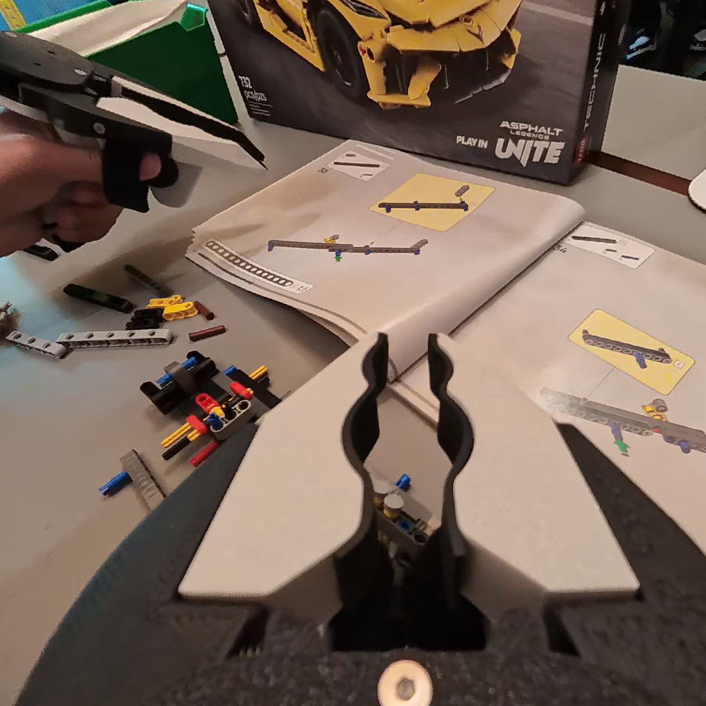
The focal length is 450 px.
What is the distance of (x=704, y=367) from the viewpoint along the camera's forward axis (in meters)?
0.209

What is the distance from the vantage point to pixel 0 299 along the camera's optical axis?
0.417 meters

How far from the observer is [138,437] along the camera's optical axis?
0.280m

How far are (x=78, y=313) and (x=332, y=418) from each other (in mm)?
348

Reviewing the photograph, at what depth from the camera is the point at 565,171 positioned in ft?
1.098

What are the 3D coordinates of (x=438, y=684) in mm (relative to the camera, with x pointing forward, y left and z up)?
(47, -10, -38)

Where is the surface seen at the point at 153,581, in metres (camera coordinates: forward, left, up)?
(0.067, 0.028, -0.034)

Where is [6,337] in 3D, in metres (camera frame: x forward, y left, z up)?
(0.379, 0.255, 0.008)

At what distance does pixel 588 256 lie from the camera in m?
0.280

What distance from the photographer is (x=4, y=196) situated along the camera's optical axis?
1.041ft

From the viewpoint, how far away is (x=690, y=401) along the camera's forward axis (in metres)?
0.200

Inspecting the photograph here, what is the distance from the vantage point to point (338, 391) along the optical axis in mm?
106

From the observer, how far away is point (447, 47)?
340 mm

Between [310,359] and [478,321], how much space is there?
10.8cm
